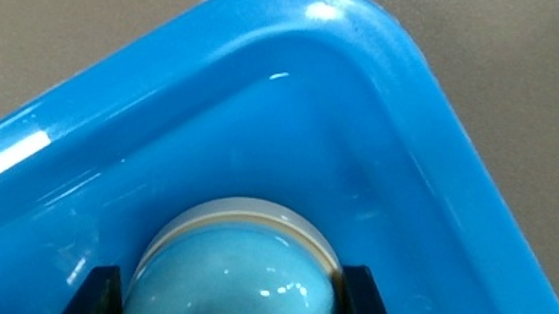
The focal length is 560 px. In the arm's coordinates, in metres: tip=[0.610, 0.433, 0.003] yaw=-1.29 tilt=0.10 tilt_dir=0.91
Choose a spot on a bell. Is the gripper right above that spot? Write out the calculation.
Bell: pixel (228, 313)
Spot straight below the gripper: (230, 288)
Error right in the image ≈ 0.004 m
Error up in the image ≈ 0.009 m (as if seen from straight overhead; perspective puts the point's pixel below the landing spot)
Image right, in the arm's axes = (cos(yaw), sin(yaw)) = (cos(-1.29), sin(-1.29)) = (0.277, -0.961)
Image up, in the arm's axes = (-sin(yaw), cos(yaw)) = (0.961, 0.277)
Move = error right × image right + error up × image up = 0.004 × (0.277, -0.961) + 0.009 × (0.961, 0.277) = (0.010, -0.001) m
Target = tip + move = (0.610, 0.433) + (0.010, -0.001) = (0.620, 0.432) m
Length of the move = √(0.010² + (-0.001)²) = 0.010 m
Lined up (within 0.02 m)? 0.010 < 0.02, so yes
